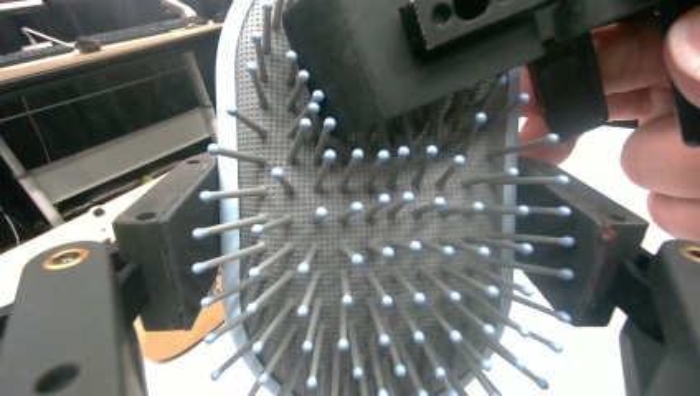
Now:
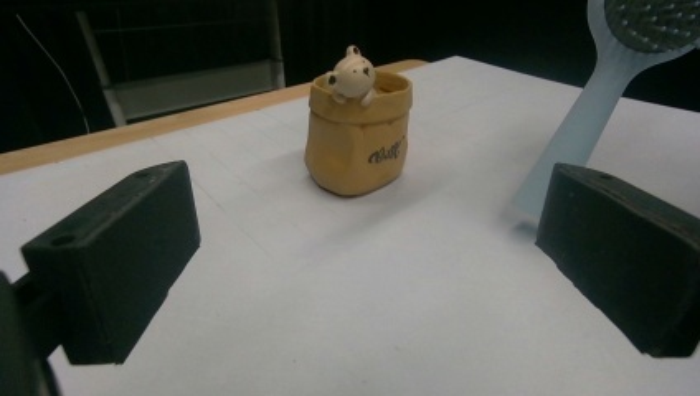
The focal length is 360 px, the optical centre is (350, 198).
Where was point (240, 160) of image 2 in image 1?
hidden
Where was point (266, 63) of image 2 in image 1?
[197, 111]
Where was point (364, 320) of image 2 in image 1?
out of view
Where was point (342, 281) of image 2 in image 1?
out of view
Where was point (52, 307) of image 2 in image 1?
on the gripper
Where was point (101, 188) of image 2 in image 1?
out of view
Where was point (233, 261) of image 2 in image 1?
out of view
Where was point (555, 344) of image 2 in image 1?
out of view
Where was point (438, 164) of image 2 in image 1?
hidden
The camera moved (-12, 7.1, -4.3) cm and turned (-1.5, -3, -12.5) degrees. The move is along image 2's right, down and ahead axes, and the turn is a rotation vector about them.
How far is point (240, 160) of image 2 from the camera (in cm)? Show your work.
Same point in image 1: hidden, so can't triangulate
Depth by eye ≈ 32.5 cm
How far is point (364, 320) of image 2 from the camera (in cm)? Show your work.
Same point in image 1: out of view, so can't triangulate
Depth by eye ≈ 18.6 cm
